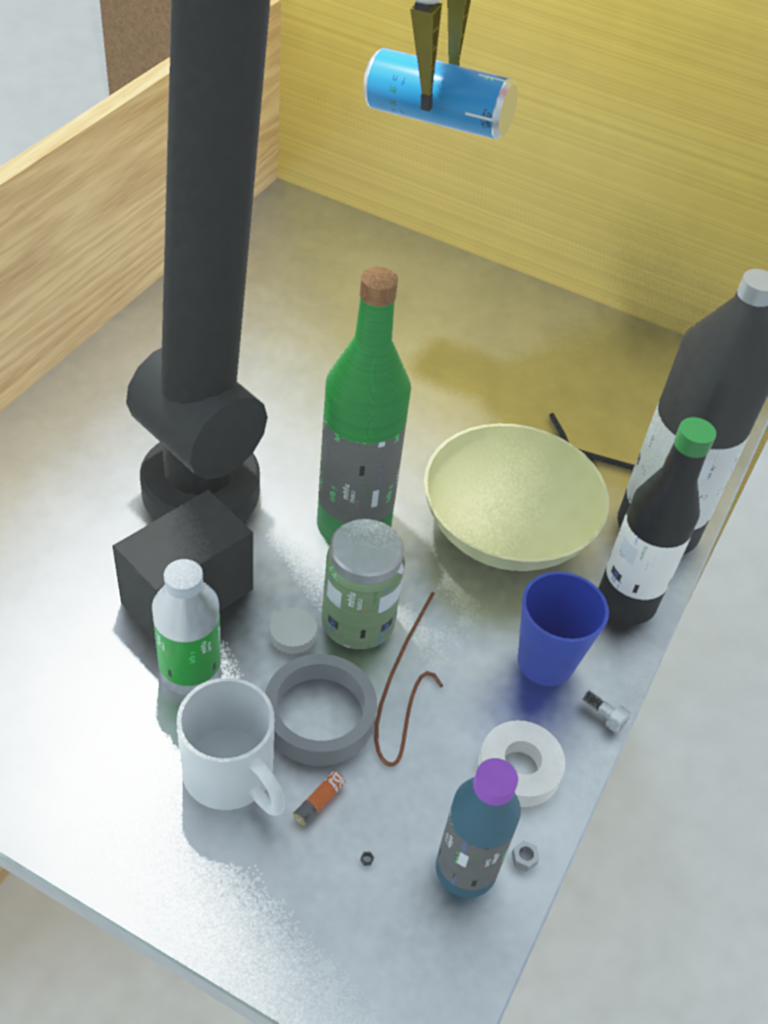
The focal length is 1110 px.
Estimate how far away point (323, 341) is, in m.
1.300
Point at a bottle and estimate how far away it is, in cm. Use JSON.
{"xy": [712, 392], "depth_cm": 96.5}
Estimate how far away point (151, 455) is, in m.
1.109
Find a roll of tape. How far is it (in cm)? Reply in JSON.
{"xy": [534, 747], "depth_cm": 94.9}
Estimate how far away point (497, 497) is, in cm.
115.4
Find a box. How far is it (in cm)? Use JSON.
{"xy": [187, 539], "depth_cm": 97.7}
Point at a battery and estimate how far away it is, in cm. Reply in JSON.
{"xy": [319, 798], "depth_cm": 90.3}
